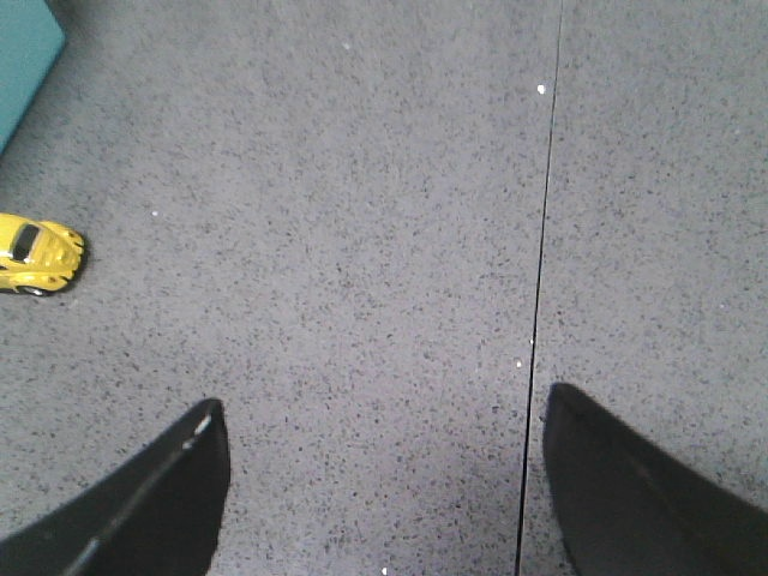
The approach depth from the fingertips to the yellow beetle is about 24.9 centimetres.
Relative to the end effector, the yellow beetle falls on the left.
